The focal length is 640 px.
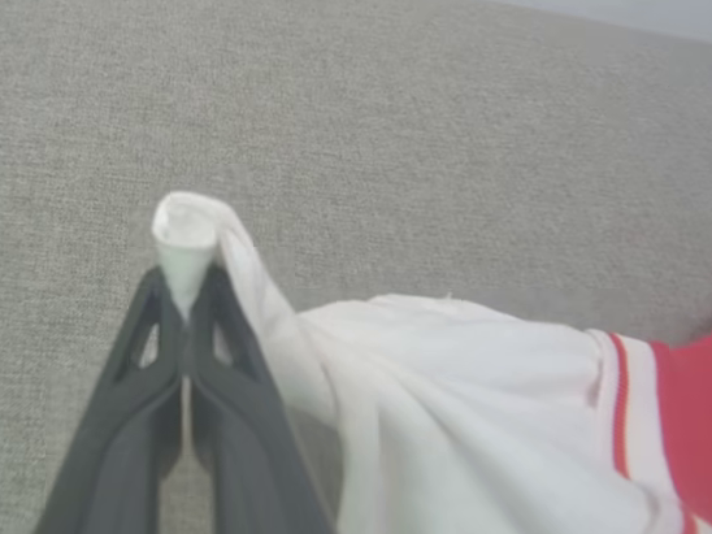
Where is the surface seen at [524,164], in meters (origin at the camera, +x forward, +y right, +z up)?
(0.292, 0.070, 0.045)

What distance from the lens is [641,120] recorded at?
35.2 cm

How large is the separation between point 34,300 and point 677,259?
0.245 metres

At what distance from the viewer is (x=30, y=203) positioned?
0.196 m

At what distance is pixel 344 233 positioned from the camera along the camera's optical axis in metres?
0.233

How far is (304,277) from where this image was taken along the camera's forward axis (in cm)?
21.4

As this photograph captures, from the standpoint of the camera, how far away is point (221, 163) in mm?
236

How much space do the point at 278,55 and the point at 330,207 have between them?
0.337 feet

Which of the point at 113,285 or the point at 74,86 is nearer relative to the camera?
the point at 113,285

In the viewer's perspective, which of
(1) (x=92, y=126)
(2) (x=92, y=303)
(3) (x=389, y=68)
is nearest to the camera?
(2) (x=92, y=303)

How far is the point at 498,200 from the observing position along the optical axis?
0.271 metres

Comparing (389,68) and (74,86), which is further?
(389,68)

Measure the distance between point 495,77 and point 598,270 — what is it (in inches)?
4.98

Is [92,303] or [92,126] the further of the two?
[92,126]

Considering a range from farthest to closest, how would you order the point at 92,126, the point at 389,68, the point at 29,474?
the point at 389,68 > the point at 92,126 > the point at 29,474

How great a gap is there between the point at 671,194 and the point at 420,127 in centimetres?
11.4

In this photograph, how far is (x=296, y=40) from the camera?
31.2cm

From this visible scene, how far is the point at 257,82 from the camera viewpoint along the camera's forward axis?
27.7cm

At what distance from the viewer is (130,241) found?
0.655ft

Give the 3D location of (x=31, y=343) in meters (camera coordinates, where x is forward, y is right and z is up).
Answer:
(0.168, -0.092, -0.023)

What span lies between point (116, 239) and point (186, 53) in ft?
0.389

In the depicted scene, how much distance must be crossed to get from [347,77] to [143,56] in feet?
0.314

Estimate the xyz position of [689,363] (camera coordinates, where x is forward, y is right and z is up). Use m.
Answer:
(0.238, 0.108, -0.031)
